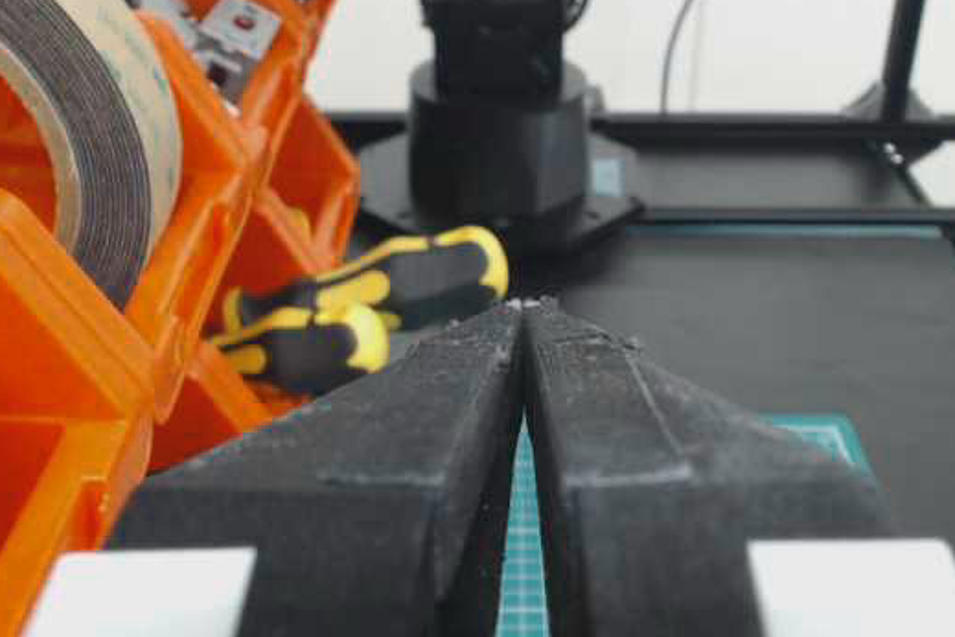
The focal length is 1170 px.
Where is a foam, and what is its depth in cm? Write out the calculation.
Pixel: (80, 104)
Edges: (24, 105), (154, 49)
Apparent size = sqrt((154 - 24)**2 + (105 - 49)**2) = 142 px
Actual size ~ 3.1 cm
Distance = focal length * actual size / apparent size = 1170 * 3.1 / 142 = 25.5 cm
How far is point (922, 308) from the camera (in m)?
0.744
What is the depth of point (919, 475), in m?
0.107
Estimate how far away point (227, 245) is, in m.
0.293
